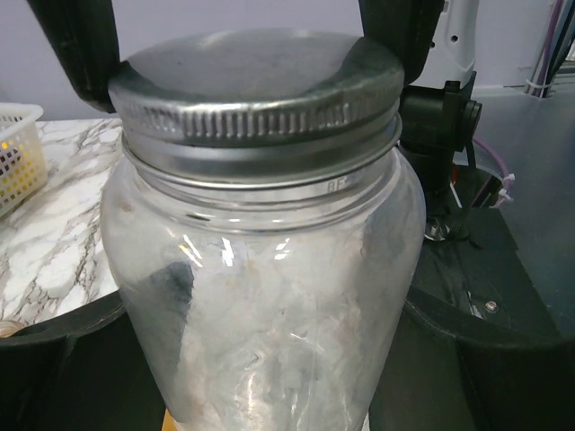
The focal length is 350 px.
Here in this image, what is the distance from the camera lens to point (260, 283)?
0.175ft

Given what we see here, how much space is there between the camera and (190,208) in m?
0.053

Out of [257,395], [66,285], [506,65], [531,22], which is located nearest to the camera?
[257,395]

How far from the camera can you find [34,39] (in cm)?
65.5

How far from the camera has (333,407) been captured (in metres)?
0.079

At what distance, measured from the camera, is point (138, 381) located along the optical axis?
9.7 centimetres

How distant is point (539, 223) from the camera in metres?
0.382

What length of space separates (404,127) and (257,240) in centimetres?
34.8

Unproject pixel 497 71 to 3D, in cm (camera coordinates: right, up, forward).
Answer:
(37.2, 26.7, 62.5)

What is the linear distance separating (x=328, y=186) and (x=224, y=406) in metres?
0.052

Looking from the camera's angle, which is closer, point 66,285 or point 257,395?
point 257,395

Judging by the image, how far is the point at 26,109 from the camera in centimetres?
48.8

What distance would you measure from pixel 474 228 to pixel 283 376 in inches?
14.94

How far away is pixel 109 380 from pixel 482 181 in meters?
0.475

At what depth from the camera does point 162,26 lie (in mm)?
620

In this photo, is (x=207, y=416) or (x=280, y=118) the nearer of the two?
(x=280, y=118)

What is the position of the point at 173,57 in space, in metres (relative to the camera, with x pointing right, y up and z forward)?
(-0.022, 0.031, 0.066)

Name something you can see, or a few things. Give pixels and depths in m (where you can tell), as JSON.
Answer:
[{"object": "clear glass jar", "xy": [269, 304]}, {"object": "silver lid", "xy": [256, 81], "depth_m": 0.053}]
